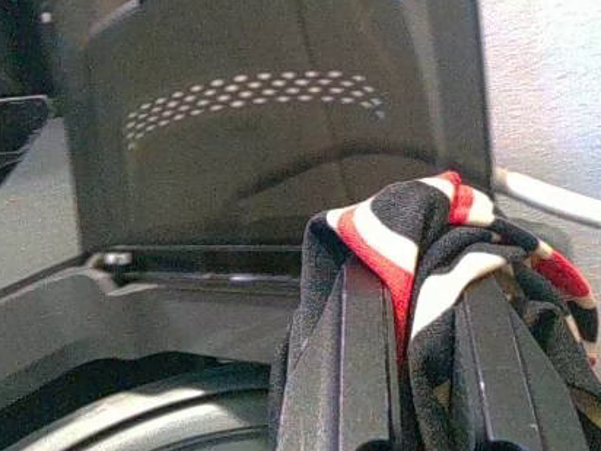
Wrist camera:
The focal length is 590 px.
Prompt: How far is point column 441, row 280 from where the picture was taken? In cm, please. Return JSON.
Response: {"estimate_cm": 8.8}

Prompt: I need to know which of point column 568, row 89 and point column 344, row 393 is farther from the camera. Return JSON.
Response: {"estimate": "point column 568, row 89"}

Prompt: Point column 298, row 374 vs point column 216, row 355: is the first one nearer the camera? Return JSON.
Response: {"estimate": true}

Prompt: Between point column 237, row 412 and point column 563, row 412, which is nearer the lens? Return JSON.
Response: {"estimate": "point column 563, row 412"}

Prompt: How far apart, point to point, are point column 563, row 412 and point column 237, row 412? In cm, please. Return JSON.
Response: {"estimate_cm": 49.3}

